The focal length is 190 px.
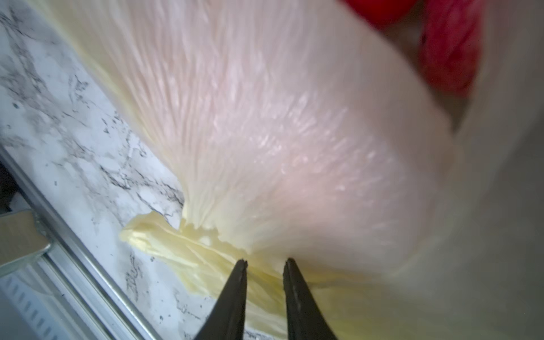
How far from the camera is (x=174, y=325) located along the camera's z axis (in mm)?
163

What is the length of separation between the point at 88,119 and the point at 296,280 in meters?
0.196

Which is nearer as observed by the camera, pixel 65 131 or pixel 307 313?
pixel 307 313

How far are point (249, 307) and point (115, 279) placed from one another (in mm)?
141

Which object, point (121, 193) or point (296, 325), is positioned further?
point (121, 193)

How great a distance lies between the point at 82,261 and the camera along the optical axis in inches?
7.13

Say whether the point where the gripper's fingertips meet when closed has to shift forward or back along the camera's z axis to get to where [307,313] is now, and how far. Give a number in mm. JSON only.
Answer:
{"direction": "back", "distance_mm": 32}

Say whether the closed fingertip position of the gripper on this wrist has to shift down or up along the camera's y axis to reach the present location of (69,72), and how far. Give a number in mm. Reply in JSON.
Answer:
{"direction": "up", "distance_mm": 123}

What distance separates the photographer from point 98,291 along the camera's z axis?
181 mm

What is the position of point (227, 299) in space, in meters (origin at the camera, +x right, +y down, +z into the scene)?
(-0.014, 0.045, 0.069)

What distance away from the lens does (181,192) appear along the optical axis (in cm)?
14.5

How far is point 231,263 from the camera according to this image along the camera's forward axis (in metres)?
0.123

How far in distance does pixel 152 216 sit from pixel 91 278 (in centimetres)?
10.4

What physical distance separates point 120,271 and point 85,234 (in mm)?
47

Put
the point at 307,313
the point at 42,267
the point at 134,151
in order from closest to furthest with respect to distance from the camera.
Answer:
the point at 307,313, the point at 134,151, the point at 42,267

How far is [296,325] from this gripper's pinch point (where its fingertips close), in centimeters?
3.0

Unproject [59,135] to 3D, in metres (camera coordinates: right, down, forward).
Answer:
(-0.182, -0.026, 0.167)

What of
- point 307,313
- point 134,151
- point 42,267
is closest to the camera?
point 307,313

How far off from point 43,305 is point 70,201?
12.0 cm

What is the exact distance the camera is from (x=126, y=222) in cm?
16.1

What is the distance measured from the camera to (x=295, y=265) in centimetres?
8.7

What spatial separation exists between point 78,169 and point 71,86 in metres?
0.065

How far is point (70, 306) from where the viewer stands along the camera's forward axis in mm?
192

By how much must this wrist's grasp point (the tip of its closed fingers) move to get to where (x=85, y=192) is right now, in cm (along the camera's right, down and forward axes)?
(-16.1, -3.0, 7.3)

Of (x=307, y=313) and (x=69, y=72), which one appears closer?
(x=307, y=313)

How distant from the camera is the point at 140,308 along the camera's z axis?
0.559 feet

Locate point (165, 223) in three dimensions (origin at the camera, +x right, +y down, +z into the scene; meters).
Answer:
(-0.076, 0.040, 0.144)
